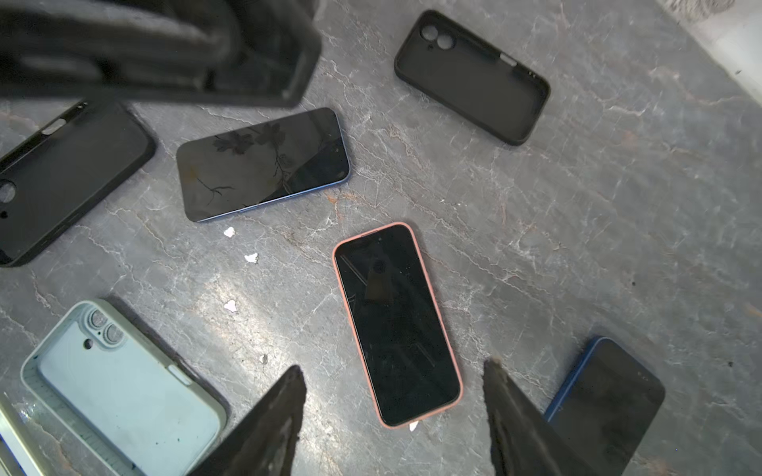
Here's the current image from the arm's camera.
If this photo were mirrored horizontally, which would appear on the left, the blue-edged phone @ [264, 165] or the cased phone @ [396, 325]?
the cased phone
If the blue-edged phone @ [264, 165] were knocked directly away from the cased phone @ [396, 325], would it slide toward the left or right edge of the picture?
left
